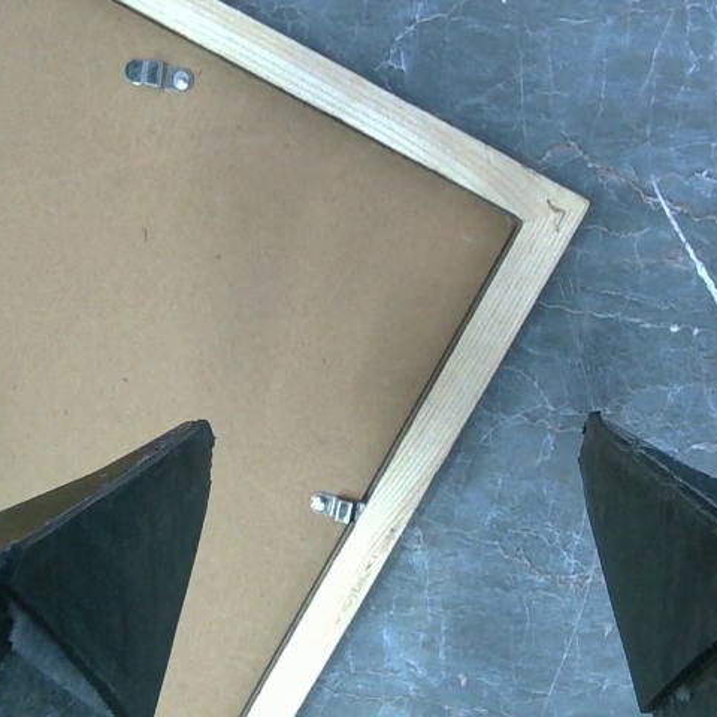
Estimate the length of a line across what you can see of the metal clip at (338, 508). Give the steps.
Physical size ≈ 1.9 cm
Edge pixels: (309, 502), (359, 514)
Apparent size = √((359 - 309)² + (514 - 502)²) = 51 px
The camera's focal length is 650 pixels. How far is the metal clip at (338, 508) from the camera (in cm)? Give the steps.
Distance from the camera = focal length · physical size / apparent size = 650 · 1.9 / 51 = 24.2 cm
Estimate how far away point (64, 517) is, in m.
0.088
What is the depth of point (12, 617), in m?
0.073
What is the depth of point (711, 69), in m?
0.205
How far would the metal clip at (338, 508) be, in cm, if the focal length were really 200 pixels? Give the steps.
Distance from the camera = focal length · physical size / apparent size = 200 · 1.9 / 51 = 7.5 cm
